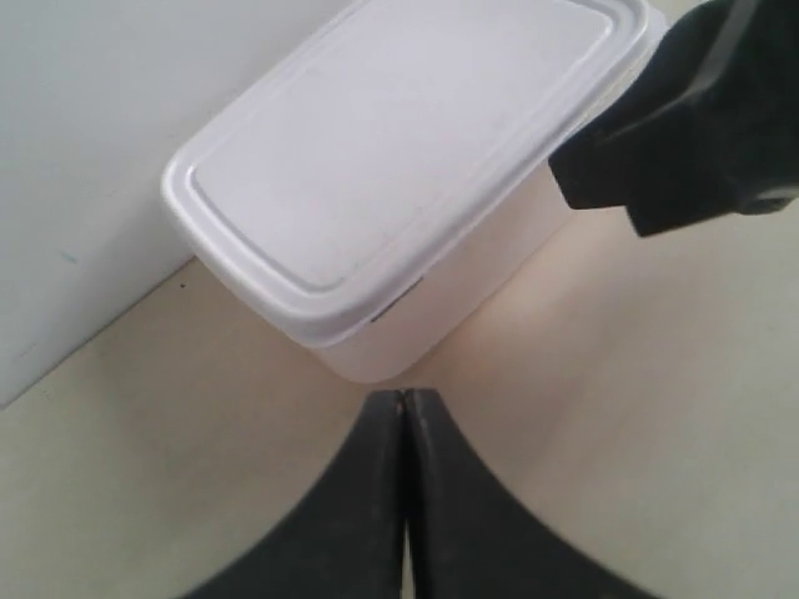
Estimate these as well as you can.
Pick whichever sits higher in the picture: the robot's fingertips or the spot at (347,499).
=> the robot's fingertips
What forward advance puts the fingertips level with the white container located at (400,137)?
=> 130 mm
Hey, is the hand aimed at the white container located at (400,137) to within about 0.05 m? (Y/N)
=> Y
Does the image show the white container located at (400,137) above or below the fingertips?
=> above
